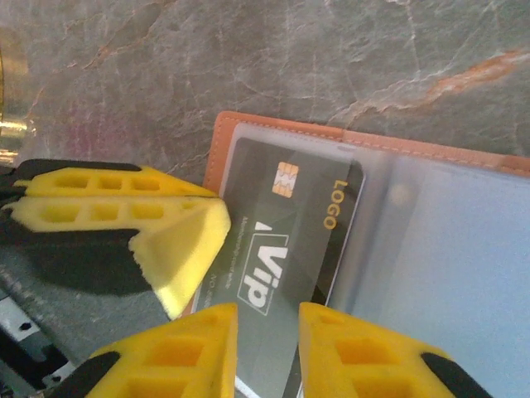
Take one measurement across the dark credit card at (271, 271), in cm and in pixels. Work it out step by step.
Physical size ≈ 9.3 cm
Endpoints: (244, 382), (301, 151)
Size in pixels = √((301 - 244)² + (382 - 151)²) = 238 px
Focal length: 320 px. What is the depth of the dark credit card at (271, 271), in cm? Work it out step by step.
Distance = focal length × physical size / size in pixels = 320 × 9.3 / 238 = 12.5 cm
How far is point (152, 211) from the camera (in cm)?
10.7
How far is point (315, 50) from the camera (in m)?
0.112
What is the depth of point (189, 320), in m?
0.078
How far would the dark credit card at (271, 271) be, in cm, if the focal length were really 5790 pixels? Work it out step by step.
Distance = focal length × physical size / size in pixels = 5790 × 9.3 / 238 = 226.2 cm
